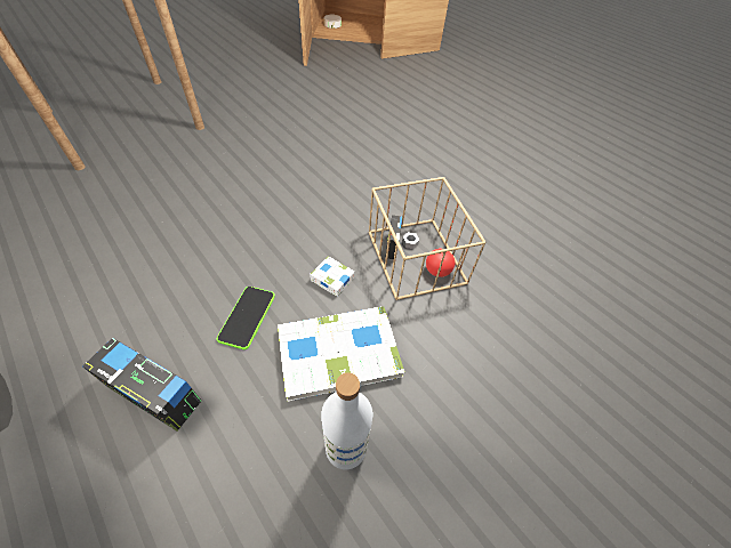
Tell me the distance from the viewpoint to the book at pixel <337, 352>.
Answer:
81 cm
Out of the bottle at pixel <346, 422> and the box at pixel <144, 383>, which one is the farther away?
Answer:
The box
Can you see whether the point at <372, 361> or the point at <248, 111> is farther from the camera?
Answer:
The point at <248, 111>
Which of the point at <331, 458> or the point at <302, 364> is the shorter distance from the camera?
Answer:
The point at <331, 458>
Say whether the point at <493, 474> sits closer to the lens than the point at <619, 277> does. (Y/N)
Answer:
Y
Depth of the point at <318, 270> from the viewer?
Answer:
94 cm
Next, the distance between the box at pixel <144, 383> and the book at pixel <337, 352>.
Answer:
35 cm
